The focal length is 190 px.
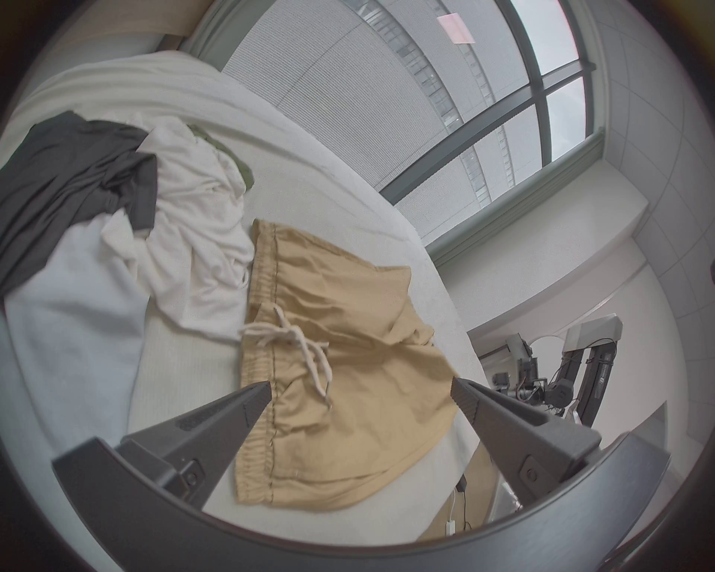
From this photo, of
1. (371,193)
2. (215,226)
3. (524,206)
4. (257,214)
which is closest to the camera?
(215,226)

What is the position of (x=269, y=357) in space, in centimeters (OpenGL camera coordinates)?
(-8.2, -6.7, -16.5)

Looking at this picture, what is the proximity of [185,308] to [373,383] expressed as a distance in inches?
10.10

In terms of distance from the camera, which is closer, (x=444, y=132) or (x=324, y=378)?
(x=324, y=378)

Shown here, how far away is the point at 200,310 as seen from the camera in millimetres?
145

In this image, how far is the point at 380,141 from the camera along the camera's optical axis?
3.528 ft

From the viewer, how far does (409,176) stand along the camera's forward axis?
4.247 feet

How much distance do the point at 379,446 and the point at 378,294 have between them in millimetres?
244

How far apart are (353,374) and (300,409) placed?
0.107 metres

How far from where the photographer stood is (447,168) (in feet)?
4.045

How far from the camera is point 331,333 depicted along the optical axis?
0.223m

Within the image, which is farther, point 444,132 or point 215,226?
point 444,132

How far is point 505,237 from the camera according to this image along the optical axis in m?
1.692

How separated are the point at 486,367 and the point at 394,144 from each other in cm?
270.4

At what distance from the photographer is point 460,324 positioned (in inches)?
41.25

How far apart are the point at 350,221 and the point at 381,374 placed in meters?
0.406

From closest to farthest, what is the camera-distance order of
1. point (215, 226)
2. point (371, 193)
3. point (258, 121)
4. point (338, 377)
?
point (215, 226) → point (338, 377) → point (258, 121) → point (371, 193)

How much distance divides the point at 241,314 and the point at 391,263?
49.2 cm

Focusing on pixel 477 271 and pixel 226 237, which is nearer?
pixel 226 237

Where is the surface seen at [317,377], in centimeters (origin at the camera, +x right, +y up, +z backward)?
(-3.9, -9.2, -18.2)

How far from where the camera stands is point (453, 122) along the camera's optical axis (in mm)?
1010

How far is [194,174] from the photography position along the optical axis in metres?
0.150

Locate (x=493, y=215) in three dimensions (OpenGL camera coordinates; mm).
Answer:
(1303, 672, -1532)
